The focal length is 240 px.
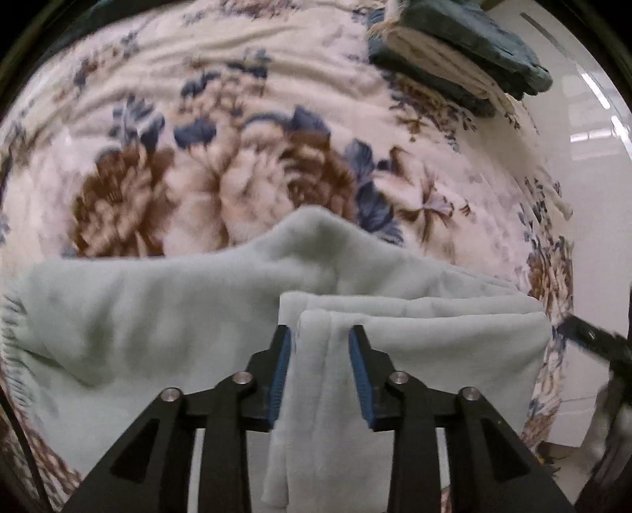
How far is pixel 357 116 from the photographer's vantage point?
0.780 feet

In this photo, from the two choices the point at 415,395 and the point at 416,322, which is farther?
the point at 416,322

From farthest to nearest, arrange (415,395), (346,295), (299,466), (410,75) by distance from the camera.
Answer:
1. (410,75)
2. (346,295)
3. (299,466)
4. (415,395)

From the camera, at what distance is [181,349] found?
14.4 cm

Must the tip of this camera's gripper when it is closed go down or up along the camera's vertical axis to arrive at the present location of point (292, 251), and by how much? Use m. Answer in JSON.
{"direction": "up", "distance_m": 0.049}

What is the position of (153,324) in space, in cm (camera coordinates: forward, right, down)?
(14.0, -11.6, 3.7)

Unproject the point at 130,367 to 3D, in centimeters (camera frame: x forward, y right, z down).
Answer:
(13.1, -14.1, 7.2)

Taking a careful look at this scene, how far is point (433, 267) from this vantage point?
8.11 inches

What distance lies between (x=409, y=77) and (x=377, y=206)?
0.28m

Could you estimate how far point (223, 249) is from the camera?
0.18 meters

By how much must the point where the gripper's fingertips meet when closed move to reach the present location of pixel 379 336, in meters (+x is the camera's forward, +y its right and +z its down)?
(0.017, 0.039, 0.007)

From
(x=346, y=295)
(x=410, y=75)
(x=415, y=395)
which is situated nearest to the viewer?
(x=415, y=395)

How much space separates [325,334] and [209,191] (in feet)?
0.50

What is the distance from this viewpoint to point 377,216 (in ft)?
0.72

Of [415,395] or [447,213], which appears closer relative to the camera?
[415,395]

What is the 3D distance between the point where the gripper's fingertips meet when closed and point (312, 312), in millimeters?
18

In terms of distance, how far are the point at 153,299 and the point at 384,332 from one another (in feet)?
0.53

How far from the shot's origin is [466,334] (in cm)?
15.2

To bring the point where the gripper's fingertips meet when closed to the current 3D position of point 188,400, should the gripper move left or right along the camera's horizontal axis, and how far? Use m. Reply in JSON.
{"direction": "left", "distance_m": 0.046}

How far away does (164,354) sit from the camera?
140mm

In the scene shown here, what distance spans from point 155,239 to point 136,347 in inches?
3.60

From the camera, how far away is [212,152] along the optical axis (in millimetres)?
193

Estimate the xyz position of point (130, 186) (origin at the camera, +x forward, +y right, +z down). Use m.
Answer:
(0.170, -0.181, -0.083)

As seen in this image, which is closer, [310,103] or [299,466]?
[299,466]

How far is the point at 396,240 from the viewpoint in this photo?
220mm

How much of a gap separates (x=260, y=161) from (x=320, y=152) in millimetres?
60

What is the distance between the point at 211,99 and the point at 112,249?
0.627ft
